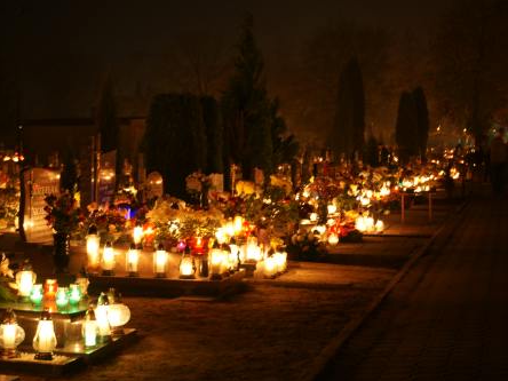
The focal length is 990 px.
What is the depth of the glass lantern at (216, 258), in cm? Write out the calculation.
Edge pixels: (215, 243), (215, 279)
Physical size ~ 32.8 cm
Size in pixels = 279 - 243 = 36 px
Depth = focal length * physical size / size in pixels = 990 * 32.8 / 36 = 902.0 cm
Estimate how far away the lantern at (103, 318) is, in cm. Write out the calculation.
Edge pixels: (100, 293), (104, 338)
Physical size ~ 33.4 cm
Size in pixels = sqrt((104 - 100)**2 + (338 - 293)**2) = 45 px
Depth = focal length * physical size / size in pixels = 990 * 33.4 / 45 = 734.8 cm
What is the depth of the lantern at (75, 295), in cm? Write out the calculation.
Edge pixels: (74, 283), (73, 304)
Physical size ~ 13.4 cm
Size in pixels = sqrt((74 - 73)**2 + (304 - 283)**2) = 21 px
Depth = focal length * physical size / size in pixels = 990 * 13.4 / 21 = 631.7 cm
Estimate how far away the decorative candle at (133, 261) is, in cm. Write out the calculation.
Edge pixels: (134, 243), (131, 275)
Physical size ~ 32.5 cm
Size in pixels = sqrt((134 - 131)**2 + (275 - 243)**2) = 32 px
Depth = focal length * physical size / size in pixels = 990 * 32.5 / 32 = 1005.5 cm
